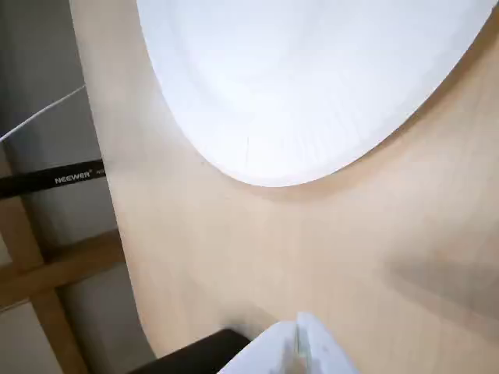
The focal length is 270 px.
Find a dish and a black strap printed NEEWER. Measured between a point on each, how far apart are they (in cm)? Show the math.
Dish: at (313, 86), depth ≈ 10.4 cm
Black strap printed NEEWER: at (54, 179), depth ≈ 36.9 cm
Offset across the image ≈ 26.9 cm
Depth offset = 36.9 - 10.4 = 26.5 cm
Distance = sqrt(offset across the image^2 + depth offset^2) = sqrt(26.9^2 + 26.5^2) = 37.8 cm
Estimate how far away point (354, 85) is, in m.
0.093
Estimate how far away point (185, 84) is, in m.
0.166
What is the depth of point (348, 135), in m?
0.097
